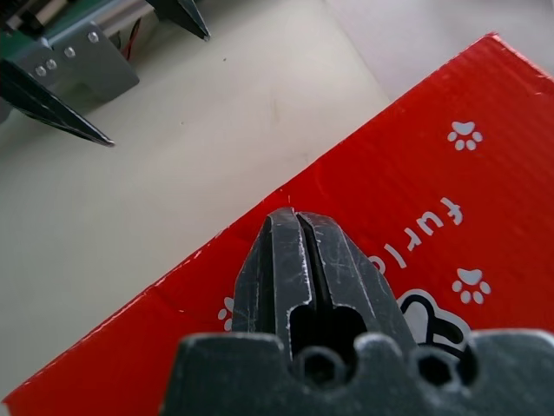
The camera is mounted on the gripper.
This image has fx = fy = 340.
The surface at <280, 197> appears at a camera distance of 123 mm.
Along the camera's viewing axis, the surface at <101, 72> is 291 mm out.
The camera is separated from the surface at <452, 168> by 117 mm.
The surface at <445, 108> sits 123 mm from the camera.
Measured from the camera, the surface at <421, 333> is 105 mm away.
